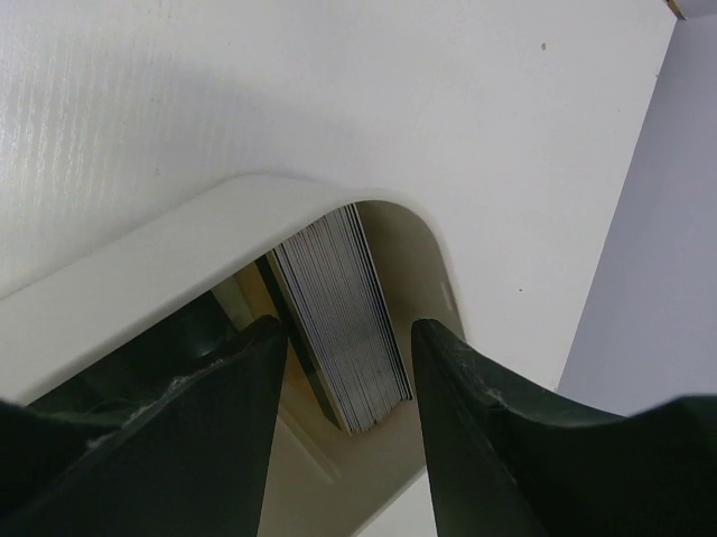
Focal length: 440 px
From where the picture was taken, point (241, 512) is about 8.8 cm away.
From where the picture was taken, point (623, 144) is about 32.1 cm away.
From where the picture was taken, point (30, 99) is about 12.8 cm away.
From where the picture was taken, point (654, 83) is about 32.4 cm away.
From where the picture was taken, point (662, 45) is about 31.8 cm away.
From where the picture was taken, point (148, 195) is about 15.2 cm away.
